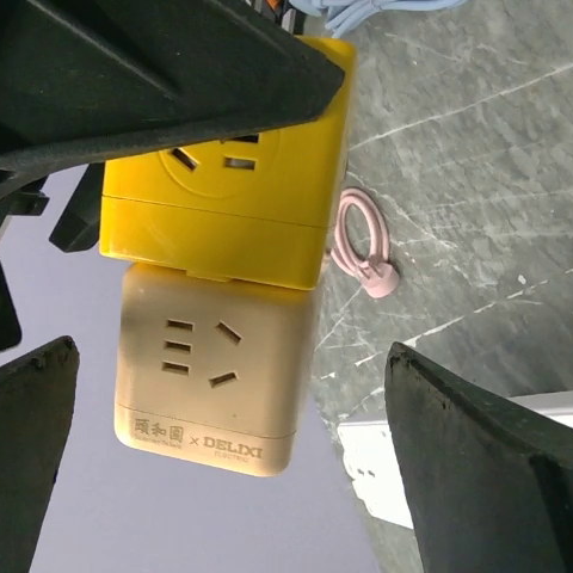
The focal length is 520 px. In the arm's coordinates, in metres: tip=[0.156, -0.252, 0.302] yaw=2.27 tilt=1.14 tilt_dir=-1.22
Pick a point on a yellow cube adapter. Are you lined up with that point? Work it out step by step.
Yellow cube adapter: pixel (217, 211)
Spot straight below the gripper: (231, 350)
Error right in the picture ≈ -0.004 m
Error up in the picture ≈ 0.042 m
Picture right, in the arm's axes = (cos(yaw), sin(yaw)) = (cos(2.27), sin(2.27)) = (-0.644, 0.765)
Picture up, in the arm's axes = (-sin(yaw), cos(yaw)) = (-0.765, -0.644)
Move = error right · picture right + error up · picture up = -0.004 · (-0.644, 0.765) + 0.042 · (-0.765, -0.644) = (-0.030, -0.030) m
Goal = tip + move = (0.156, -0.252) + (-0.030, -0.030) = (0.126, -0.282) m
Length of the move = √((-0.030)² + (-0.030)²) = 0.042 m
Lined up (within 0.02 m)? 0.042 ≥ 0.02, so no
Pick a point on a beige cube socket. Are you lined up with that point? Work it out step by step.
Beige cube socket: pixel (217, 337)
Spot straight below the gripper: (231, 350)
Error right in the picture ≈ 0.001 m
Error up in the picture ≈ 0.008 m
Picture right, in the arm's axes = (cos(yaw), sin(yaw)) = (cos(2.27), sin(2.27)) = (-0.644, 0.765)
Picture up, in the arm's axes = (-sin(yaw), cos(yaw)) = (-0.765, -0.644)
Move = error right · picture right + error up · picture up = 0.001 · (-0.644, 0.765) + 0.008 · (-0.765, -0.644) = (-0.007, -0.004) m
Goal = tip + move = (0.156, -0.252) + (-0.007, -0.004) = (0.149, -0.256) m
Length of the move = √((-0.007)² + (-0.004)²) = 0.008 m
Lined up (within 0.02 m)? 0.008 < 0.02, so yes
